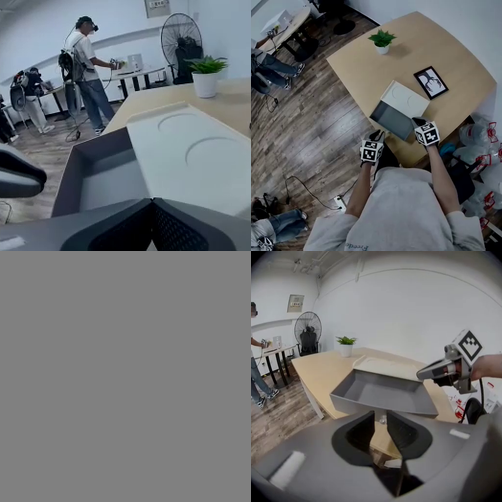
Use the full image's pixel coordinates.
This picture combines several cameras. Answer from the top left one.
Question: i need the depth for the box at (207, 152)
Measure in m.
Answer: 0.153 m

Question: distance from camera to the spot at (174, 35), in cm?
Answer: 200.9 cm

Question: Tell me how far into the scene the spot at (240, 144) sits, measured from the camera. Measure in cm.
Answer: 14.2 cm

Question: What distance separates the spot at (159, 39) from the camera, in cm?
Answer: 252.4 cm

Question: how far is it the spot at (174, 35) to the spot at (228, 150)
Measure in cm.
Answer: 245.8 cm

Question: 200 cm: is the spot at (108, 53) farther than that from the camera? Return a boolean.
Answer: True

